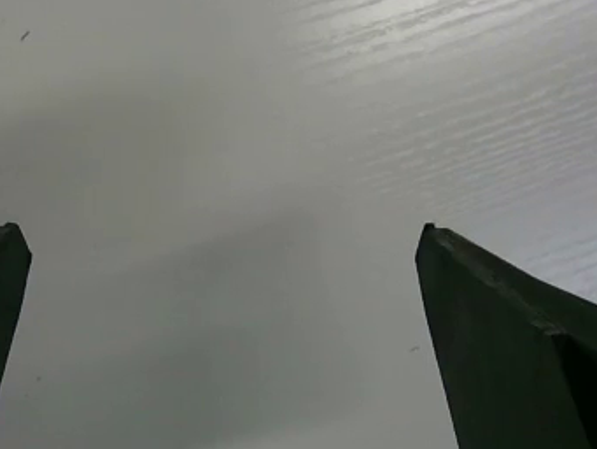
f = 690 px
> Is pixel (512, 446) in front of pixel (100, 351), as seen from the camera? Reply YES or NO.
YES
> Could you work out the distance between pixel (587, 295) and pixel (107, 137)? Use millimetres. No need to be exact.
168
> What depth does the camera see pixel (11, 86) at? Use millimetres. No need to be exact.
210
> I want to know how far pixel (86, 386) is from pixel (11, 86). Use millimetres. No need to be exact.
103
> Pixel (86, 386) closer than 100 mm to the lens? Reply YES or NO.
NO
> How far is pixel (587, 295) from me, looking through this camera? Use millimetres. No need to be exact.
240
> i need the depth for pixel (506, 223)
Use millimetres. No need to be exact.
232
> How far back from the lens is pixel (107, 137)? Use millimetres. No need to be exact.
216
